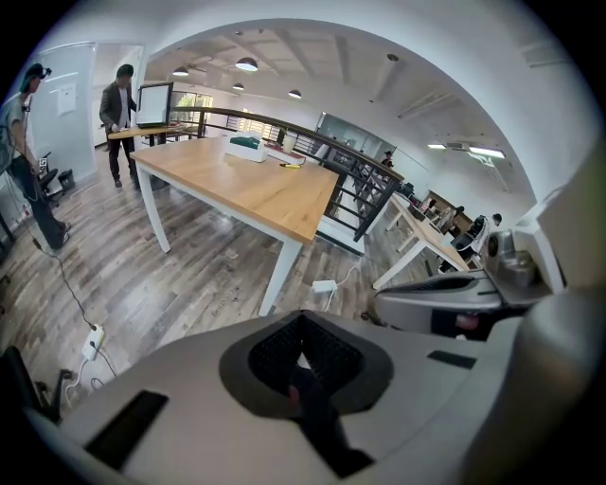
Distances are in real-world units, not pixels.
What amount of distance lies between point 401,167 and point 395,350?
7494mm

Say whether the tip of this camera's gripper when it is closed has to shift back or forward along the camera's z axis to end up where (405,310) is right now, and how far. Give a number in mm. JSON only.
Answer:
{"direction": "back", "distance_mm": 22}

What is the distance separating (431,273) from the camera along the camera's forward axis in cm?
56.1

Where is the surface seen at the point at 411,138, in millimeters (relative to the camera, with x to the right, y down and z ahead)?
(4512, -4315, 4307)

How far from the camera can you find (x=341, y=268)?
1427mm

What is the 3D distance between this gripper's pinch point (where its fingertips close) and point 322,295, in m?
1.091

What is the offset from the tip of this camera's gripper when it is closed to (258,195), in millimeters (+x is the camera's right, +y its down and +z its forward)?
(-146, -198, 309)

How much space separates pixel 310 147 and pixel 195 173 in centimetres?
640.2

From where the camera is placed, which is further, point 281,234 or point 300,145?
point 300,145

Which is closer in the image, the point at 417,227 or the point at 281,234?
the point at 281,234

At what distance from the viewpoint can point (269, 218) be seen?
0.357 meters

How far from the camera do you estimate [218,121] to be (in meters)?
4.364

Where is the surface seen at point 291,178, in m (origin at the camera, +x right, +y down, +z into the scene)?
(-0.054, -0.296, 0.629)

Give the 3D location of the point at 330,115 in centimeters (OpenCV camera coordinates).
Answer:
(122.5, -556.9, 496.8)

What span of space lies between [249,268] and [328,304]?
679mm

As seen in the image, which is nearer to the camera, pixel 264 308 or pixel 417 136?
pixel 264 308

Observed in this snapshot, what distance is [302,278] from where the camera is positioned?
117.1 cm

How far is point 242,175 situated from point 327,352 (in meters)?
0.583

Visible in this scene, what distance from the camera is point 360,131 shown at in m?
5.059

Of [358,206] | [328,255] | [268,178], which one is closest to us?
[268,178]

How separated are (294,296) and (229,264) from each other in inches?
21.53

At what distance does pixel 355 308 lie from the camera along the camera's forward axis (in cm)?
113.2

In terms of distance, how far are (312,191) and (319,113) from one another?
6.607 metres

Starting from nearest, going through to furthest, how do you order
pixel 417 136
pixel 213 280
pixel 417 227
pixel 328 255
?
1. pixel 213 280
2. pixel 417 227
3. pixel 328 255
4. pixel 417 136

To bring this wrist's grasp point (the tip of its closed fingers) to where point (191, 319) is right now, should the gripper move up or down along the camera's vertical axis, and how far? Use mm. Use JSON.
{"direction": "down", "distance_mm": 404}

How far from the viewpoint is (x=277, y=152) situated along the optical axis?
2.662 feet

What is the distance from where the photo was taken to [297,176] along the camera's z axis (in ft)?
2.256
